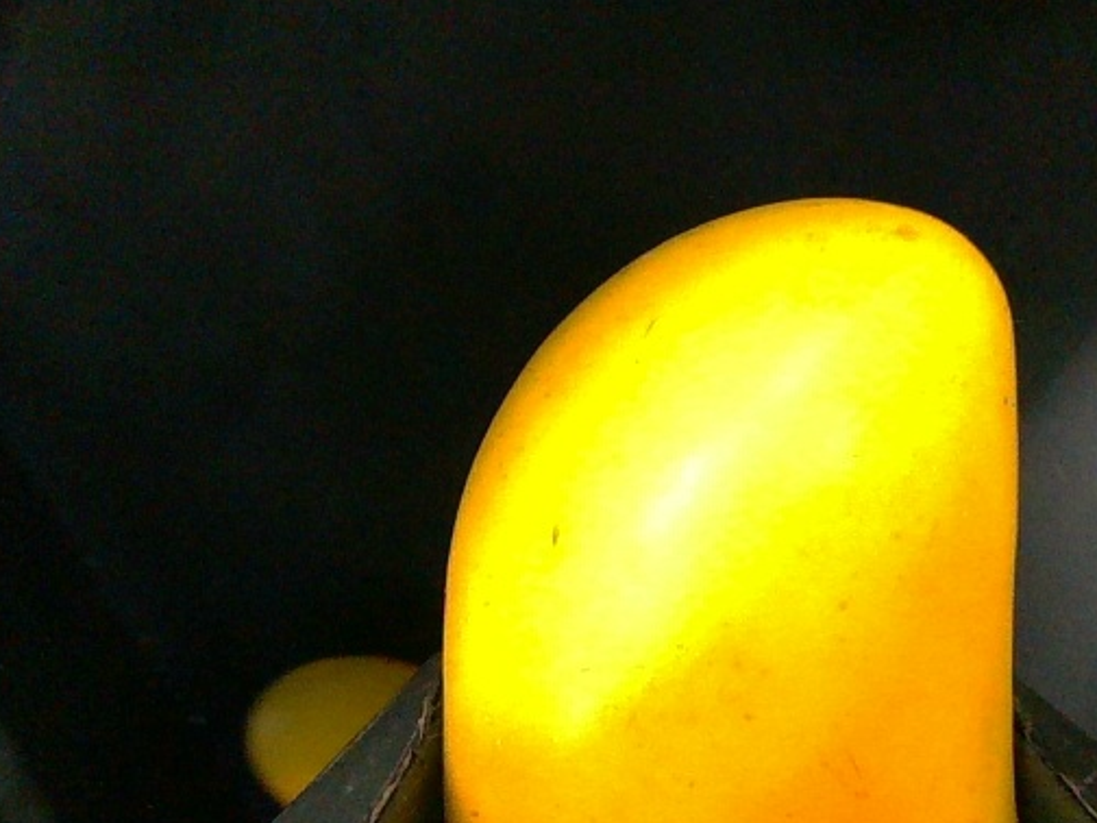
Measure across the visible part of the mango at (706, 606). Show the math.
Actual size ≈ 5.1 cm
Edges: (445, 610), (1011, 602)
Size in the image = √((1011 - 445)² + (610 - 602)²) = 566 px
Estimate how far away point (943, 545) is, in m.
0.070
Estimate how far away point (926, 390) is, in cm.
6.9
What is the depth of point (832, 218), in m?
0.077
